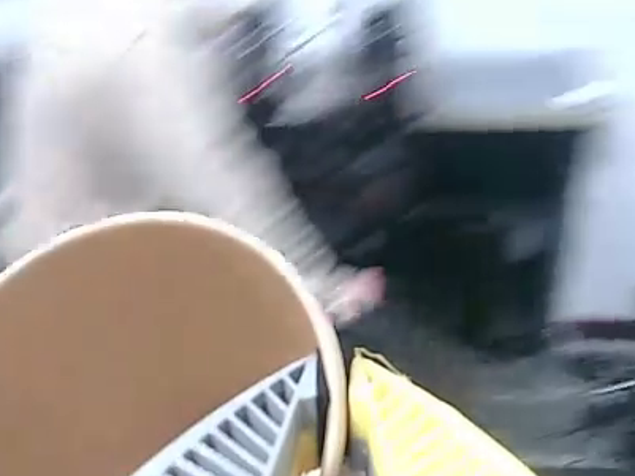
Q: camera to the surface at [607, 158] distance pls
(Unit: m)
A: I'd estimate 1.73 metres.
Q: Depth-wise, which is further back, the surface at [455, 51] or the surface at [569, 448]?
A: The surface at [455, 51] sits farther back.
Q: Compute the norm of the vector from the surface at [179, 457] to the surface at [480, 239]. (Unit: m)
A: Close to 1.76 metres.
Q: Give me the depth of the surface at [559, 440]. (Unit: m)
A: Approximately 1.60 metres.
Q: How far off is the surface at [179, 457] from whoever took this picture? (Unit: m)
A: Somewhere near 0.10 metres.
Q: What is the distance between the camera and the surface at [585, 332]? (Unit: m)
A: The depth is 1.90 metres.
Q: How far from the camera would you say the surface at [480, 239] is? (Unit: m)
A: It's roughly 1.80 metres from the lens.
